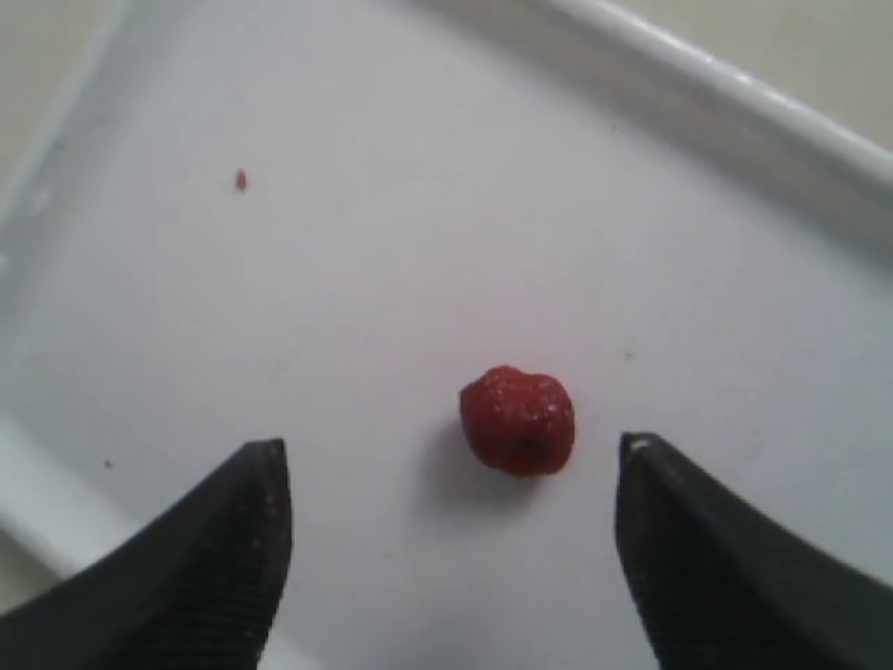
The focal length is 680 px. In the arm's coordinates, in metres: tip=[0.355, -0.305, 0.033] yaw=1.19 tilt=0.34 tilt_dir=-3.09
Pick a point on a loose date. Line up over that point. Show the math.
Loose date: pixel (518, 420)
Going straight down, the gripper lands at: (470, 445)
Error right in the picture ≈ 0.009 m
Error up in the picture ≈ 0.006 m
Picture right, in the arm's axes = (cos(yaw), sin(yaw)) = (cos(1.19), sin(1.19)) = (0.372, 0.928)
Picture up, in the arm's axes = (-sin(yaw), cos(yaw)) = (-0.928, 0.372)
Move = error right · picture right + error up · picture up = 0.009 · (0.372, 0.928) + 0.006 · (-0.928, 0.372) = (-0.002, 0.011) m
Goal = tip + move = (0.355, -0.305) + (-0.002, 0.011) = (0.353, -0.294) m
Distance to move = √((-0.002)² + 0.011²) = 0.011 m
Already lined up (within 0.02 m)? 0.011 < 0.02, so yes
